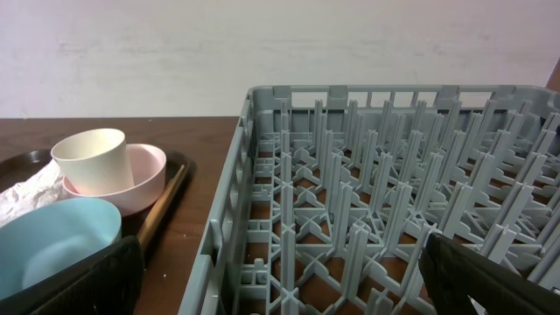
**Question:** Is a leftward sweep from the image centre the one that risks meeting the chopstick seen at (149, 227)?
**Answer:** yes

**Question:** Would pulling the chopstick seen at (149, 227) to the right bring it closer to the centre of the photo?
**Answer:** yes

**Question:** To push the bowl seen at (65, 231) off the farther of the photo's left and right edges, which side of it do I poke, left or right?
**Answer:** left

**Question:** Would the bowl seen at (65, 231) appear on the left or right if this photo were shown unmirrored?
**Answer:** left

